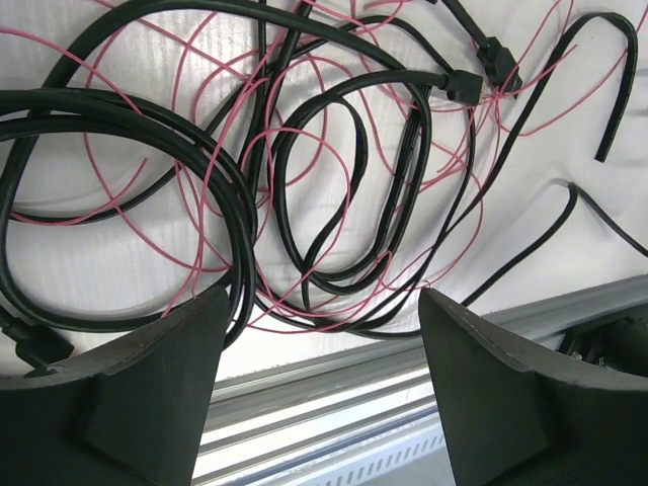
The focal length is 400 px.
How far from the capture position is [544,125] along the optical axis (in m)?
0.264

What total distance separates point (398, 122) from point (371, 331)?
13.9cm

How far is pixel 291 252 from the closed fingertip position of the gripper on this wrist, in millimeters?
61

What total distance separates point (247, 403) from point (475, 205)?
197 mm

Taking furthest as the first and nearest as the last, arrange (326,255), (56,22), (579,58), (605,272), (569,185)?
(605,272) → (569,185) → (579,58) → (326,255) → (56,22)

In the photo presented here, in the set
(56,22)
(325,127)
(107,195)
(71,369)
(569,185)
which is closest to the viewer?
(71,369)

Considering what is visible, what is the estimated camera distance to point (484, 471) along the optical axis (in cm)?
8.9

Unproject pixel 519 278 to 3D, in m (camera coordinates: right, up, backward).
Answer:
(0.166, -0.025, -0.338)

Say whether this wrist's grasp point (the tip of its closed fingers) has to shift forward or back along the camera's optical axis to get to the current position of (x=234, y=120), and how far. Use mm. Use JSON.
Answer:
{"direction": "forward", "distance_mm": 21}

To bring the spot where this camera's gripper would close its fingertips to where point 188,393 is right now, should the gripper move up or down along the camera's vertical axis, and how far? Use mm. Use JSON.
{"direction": "down", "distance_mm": 22}

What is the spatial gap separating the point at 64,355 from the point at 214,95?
5.27 inches

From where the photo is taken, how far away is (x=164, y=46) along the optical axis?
14.7 cm

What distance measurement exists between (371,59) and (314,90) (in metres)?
0.032

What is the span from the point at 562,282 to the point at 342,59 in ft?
1.042

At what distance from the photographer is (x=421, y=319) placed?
14.5 cm

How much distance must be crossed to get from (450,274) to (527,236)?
7.9 centimetres

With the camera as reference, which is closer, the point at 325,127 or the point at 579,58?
the point at 325,127

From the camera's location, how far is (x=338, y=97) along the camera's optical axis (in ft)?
0.589

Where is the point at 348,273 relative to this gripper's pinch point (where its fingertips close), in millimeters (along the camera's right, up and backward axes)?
(15, 3, -86)

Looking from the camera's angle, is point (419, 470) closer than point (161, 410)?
No

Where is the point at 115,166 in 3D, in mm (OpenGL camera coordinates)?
(-84, 33, -158)

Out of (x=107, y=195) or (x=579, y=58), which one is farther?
(x=579, y=58)

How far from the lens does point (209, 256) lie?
0.194m

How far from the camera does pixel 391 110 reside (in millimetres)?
205

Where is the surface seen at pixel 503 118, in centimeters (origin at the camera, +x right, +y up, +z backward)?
(11.0, 8.0, -24.4)

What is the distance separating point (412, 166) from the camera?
227 millimetres

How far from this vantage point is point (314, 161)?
19.7 cm
